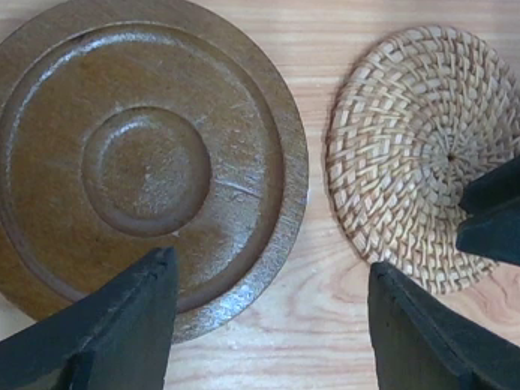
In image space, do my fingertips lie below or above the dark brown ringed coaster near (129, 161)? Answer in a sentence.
The fingertips appear below the dark brown ringed coaster near (129, 161) in the picture.
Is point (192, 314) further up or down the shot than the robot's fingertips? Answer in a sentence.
In the shot, point (192, 314) appears further down.
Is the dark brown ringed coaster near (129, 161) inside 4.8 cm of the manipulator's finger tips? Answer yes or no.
no
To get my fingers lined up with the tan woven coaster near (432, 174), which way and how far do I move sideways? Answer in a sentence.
The TCP must translate sideways to align with the tan woven coaster near (432, 174), by 6.3 cm right.
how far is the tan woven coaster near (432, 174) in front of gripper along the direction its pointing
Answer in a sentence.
Depth-wise, along the approach, the tan woven coaster near (432, 174) lies in front of the fingers by 7.6 cm.
